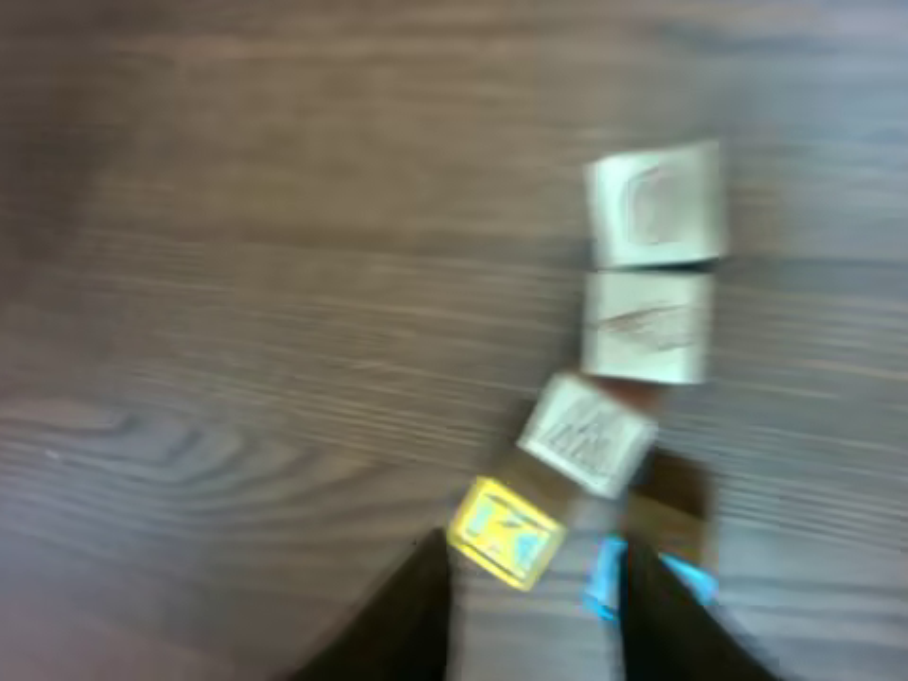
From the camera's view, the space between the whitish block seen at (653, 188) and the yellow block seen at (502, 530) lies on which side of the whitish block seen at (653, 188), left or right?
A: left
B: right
A
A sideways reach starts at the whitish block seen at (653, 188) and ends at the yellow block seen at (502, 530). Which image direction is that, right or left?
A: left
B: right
A
